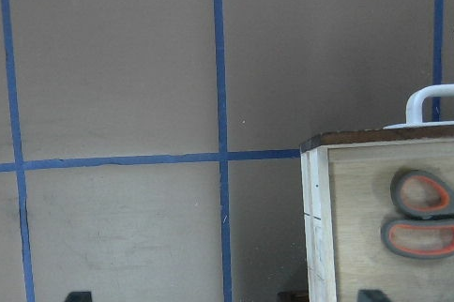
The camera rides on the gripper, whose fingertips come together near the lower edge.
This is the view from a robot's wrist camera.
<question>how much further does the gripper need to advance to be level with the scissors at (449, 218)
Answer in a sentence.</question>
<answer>Moving straight along its axis, the tool tip reaches the level of the scissors at (449, 218) after 22.3cm.</answer>
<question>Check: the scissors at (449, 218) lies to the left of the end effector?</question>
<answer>Nope</answer>
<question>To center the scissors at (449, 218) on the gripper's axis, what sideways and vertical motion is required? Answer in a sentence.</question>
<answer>In the end effector's frame, pointing the fingers straight at the scissors at (449, 218) calls for a shift of 20.6cm to the right and 3.2cm down.</answer>
